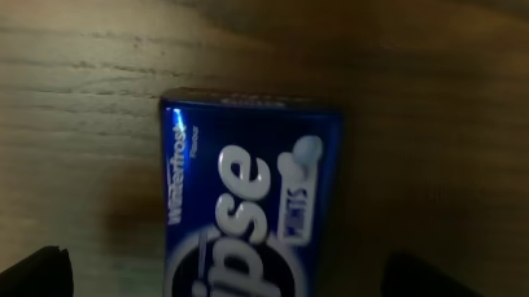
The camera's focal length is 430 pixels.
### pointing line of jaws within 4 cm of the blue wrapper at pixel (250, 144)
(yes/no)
Yes

